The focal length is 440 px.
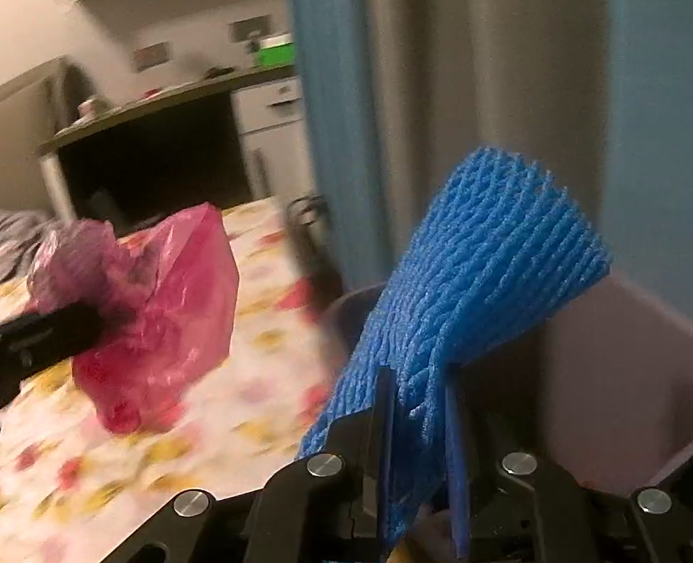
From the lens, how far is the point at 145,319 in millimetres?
145

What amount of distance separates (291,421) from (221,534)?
234 millimetres

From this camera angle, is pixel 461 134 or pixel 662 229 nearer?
pixel 662 229

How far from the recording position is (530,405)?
1.461ft

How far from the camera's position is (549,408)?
0.432m

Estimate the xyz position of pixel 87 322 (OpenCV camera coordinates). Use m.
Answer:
(-0.096, 0.015, 0.139)

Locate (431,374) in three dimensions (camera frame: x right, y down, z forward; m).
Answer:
(0.022, 0.024, 0.110)

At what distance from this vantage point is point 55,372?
1.261 ft

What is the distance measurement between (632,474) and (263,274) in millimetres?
425

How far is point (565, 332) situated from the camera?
0.377m

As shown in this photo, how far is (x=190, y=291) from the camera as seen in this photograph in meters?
0.153

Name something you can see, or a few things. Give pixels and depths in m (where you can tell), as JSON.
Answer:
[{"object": "grey trash bin", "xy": [691, 379], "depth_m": 0.235}, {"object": "blue foam net sleeve", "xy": [478, 266]}]

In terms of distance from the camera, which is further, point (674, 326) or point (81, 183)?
point (81, 183)

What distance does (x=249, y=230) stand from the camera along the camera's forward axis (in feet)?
1.912

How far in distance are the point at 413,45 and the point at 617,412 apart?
40.2 centimetres

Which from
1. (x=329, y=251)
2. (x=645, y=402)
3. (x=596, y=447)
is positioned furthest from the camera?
(x=329, y=251)

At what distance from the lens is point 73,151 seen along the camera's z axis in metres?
1.338

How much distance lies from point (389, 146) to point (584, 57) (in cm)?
26.6
